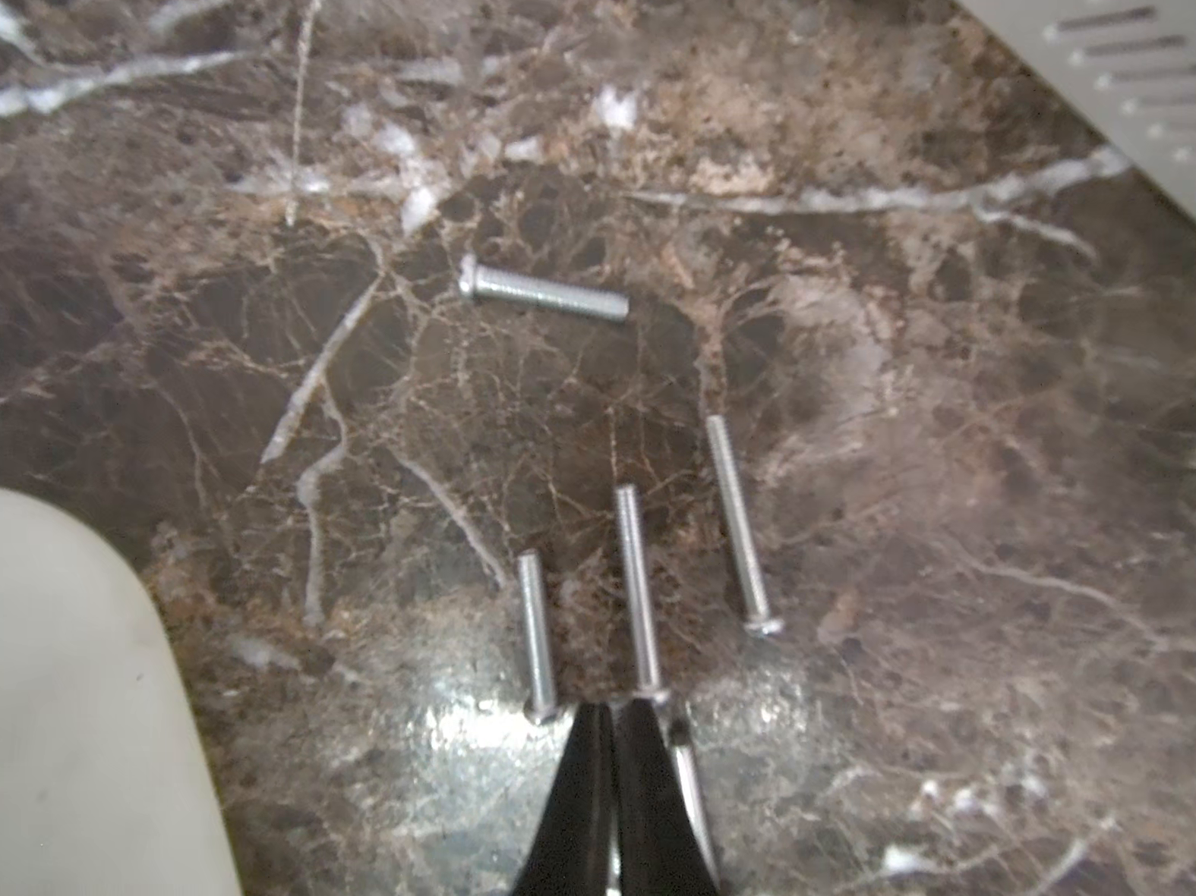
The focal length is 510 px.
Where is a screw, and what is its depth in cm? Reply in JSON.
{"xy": [482, 281], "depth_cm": 10.1}
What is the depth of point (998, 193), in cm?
10.2
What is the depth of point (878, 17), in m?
0.10
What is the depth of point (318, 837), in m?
0.12
